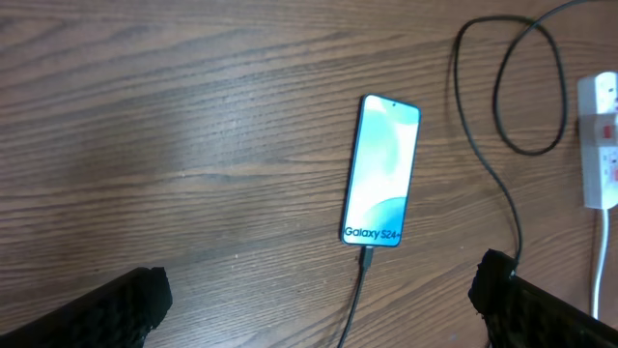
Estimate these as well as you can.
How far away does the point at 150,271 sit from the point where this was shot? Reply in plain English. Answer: 8.7 cm.
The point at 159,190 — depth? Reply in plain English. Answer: Approximately 25.9 cm.
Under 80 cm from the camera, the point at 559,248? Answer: Yes.
